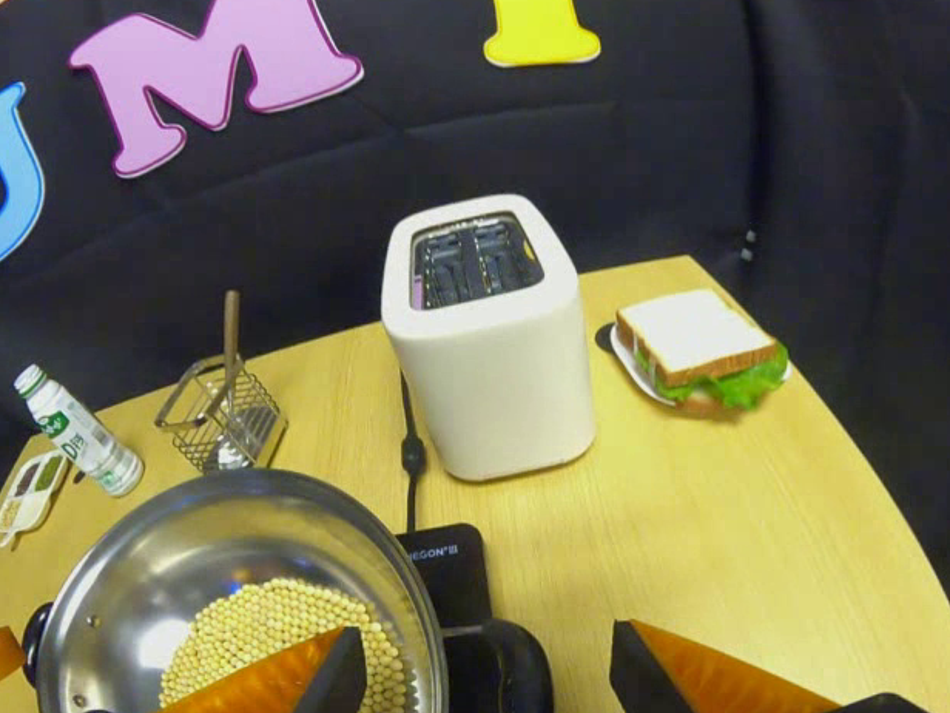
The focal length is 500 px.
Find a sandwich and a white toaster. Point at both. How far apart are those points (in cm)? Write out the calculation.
Sandwich: at (699, 351), depth ≈ 36.3 cm
White toaster: at (489, 335), depth ≈ 27.9 cm
Gap across the image ≈ 16.8 cm
Depth gap = 36.3 - 27.9 = 8.4 cm
Straight-line distance = sqrt(gap across the image^2 + depth gap^2) = sqrt(16.8^2 + 8.4^2) = 18.8 cm
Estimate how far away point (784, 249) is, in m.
0.676
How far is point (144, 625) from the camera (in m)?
0.251
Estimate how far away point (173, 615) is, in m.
0.263
